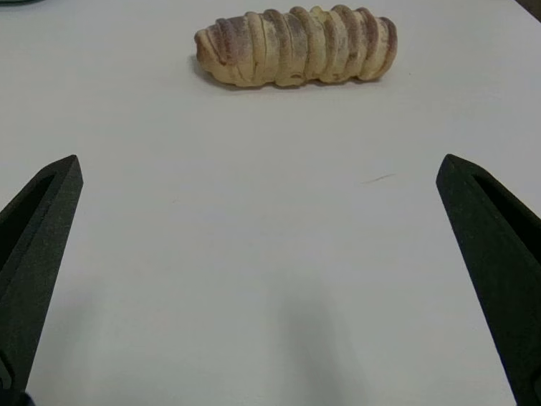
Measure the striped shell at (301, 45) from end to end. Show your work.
Actual size ≈ 14.4 cm
Edge pixels: (196, 53), (396, 39)
Size in the image = √((396 − 196)² + (53 − 39)²) = 200 px
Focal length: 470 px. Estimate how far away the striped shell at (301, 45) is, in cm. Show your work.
Distance from the camera = focal length × actual size / size in the image = 470 × 14.4 / 200 = 33.8 cm
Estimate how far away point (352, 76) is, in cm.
34.5
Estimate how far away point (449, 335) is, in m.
0.201
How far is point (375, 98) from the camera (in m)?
0.338
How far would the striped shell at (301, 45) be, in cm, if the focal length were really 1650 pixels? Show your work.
Distance from the camera = focal length × actual size / size in the image = 1650 × 14.4 / 200 = 118.8 cm
